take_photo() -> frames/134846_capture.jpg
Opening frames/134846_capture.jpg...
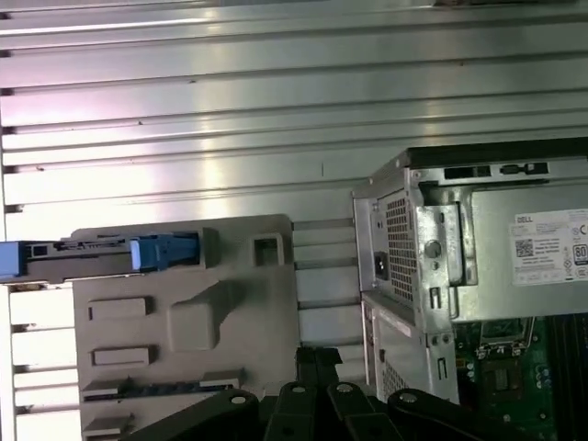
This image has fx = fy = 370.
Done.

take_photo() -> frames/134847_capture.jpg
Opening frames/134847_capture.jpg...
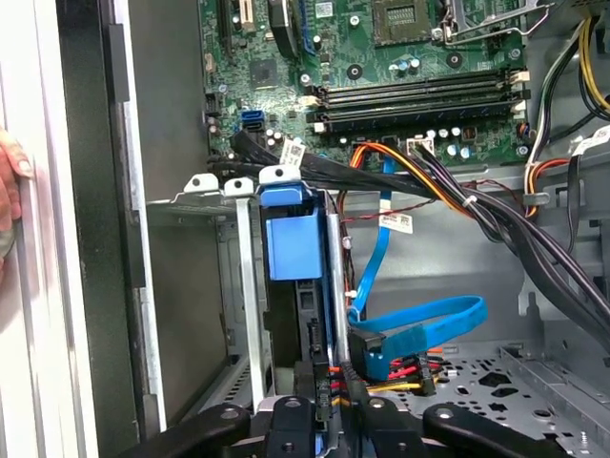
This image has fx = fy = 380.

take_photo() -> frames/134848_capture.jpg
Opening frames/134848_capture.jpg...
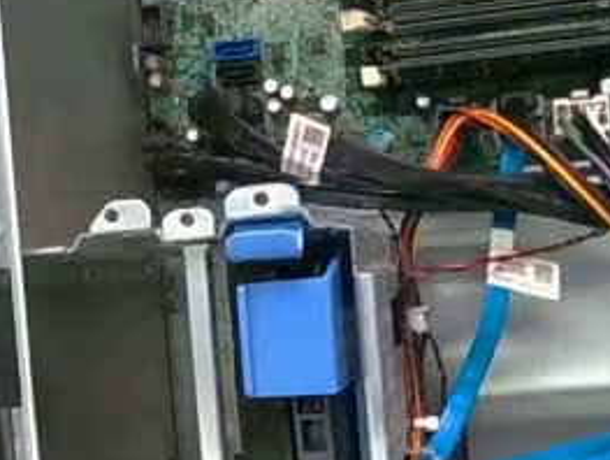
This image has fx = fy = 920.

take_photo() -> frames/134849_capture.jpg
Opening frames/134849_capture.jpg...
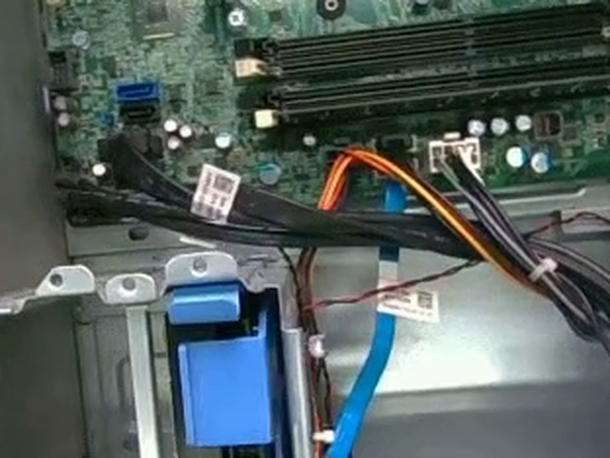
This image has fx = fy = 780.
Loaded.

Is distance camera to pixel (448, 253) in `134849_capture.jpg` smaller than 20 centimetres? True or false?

False.

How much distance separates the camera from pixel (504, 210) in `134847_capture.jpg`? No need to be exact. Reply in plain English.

22 centimetres, roughly.

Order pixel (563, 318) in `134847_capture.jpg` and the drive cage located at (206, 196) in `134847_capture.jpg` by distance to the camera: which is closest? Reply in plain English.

The drive cage located at (206, 196) in `134847_capture.jpg` is closer.

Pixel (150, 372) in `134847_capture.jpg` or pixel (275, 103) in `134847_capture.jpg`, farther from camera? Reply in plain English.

It would be pixel (275, 103) in `134847_capture.jpg`.

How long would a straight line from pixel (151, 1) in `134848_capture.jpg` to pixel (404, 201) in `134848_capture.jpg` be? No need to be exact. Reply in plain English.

Close to 14 centimetres.

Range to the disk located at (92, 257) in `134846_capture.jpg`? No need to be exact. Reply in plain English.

The disk located at (92, 257) in `134846_capture.jpg` sits about 21 centimetres away.

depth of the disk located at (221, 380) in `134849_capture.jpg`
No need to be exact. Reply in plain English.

It's roughly 19 centimetres from the lens.

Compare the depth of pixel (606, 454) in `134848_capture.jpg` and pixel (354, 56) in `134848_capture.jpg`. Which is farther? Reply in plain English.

Pixel (354, 56) in `134848_capture.jpg`, I'd say.

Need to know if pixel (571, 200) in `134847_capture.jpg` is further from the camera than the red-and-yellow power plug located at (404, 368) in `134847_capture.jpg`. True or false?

True.

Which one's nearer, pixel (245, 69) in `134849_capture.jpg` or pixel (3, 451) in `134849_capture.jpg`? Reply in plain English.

Pixel (3, 451) in `134849_capture.jpg` is the nearer one.

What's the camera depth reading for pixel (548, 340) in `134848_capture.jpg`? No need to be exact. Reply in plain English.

Maybe 35 centimetres.

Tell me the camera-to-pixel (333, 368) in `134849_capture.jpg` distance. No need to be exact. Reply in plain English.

About 35 centimetres from the camera.

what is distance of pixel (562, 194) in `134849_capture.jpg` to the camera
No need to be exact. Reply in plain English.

33 centimetres or so.

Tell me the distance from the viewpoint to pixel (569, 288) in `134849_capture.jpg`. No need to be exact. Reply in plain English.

About 27 centimetres.

